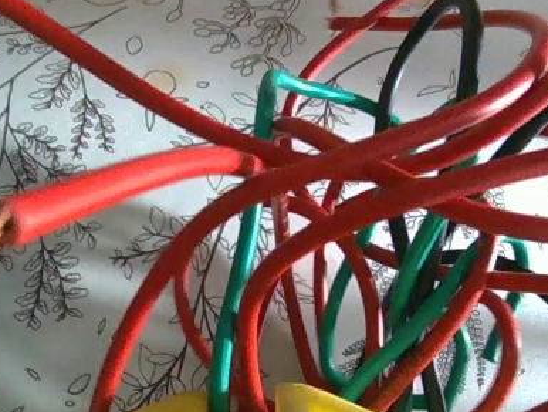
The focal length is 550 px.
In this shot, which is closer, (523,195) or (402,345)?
(402,345)

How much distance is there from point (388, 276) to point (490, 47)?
91 mm

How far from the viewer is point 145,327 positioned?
11.9 centimetres

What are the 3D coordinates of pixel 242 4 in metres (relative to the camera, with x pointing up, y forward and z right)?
(0.059, 0.164, -0.010)

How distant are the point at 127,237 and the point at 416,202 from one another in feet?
0.251

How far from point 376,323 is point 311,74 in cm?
6.9

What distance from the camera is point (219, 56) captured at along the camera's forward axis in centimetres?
15.4

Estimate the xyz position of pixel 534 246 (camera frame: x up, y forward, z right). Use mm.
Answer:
(-11, 155, 71)

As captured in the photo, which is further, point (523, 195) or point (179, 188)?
point (523, 195)

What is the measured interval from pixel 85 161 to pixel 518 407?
120 millimetres

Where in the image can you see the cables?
(131, 186)

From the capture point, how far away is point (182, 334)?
12.1cm

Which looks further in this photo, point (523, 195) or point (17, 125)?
point (523, 195)

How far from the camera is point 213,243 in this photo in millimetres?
132

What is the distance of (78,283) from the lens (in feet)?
0.392

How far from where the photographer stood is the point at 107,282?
12.1 cm

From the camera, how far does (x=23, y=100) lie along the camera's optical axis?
0.437 feet

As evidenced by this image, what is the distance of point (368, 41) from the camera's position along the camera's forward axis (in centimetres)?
17.0
